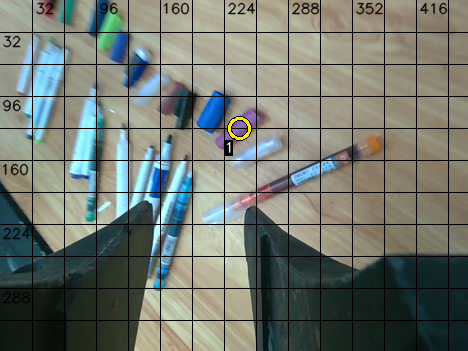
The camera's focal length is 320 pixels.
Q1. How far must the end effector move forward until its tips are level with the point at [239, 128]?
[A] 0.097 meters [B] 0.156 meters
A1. [A] 0.097 meters

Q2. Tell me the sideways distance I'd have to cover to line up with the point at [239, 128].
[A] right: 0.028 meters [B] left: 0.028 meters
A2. [A] right: 0.028 meters

